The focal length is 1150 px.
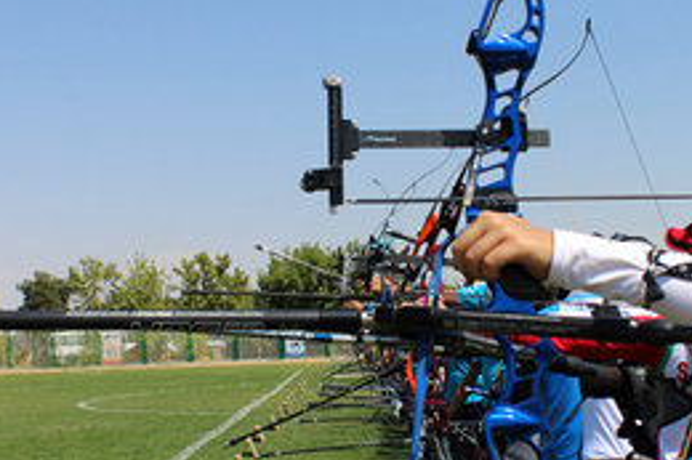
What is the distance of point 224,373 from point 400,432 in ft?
107

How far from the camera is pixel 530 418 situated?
6.49m

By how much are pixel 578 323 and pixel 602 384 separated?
2393mm

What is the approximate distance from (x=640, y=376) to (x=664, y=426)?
0.80 ft

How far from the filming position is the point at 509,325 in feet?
7.59

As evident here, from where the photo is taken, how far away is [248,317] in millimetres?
2439

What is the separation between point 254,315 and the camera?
247cm

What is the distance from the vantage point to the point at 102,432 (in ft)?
70.8

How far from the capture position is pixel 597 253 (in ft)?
5.74

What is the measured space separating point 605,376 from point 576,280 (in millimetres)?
2976

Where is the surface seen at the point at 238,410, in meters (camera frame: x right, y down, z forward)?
(-2.49, 4.21, 26.50)

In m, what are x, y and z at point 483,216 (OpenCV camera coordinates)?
(0.21, -0.02, 1.79)

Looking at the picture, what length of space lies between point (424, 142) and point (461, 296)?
1187 mm

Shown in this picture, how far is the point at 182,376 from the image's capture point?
159 ft

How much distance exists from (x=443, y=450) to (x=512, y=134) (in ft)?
15.5

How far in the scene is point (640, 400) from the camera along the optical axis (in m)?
4.82

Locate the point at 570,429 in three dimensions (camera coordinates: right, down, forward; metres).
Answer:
(1.17, 1.04, 5.88)

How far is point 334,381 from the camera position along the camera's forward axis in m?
30.5
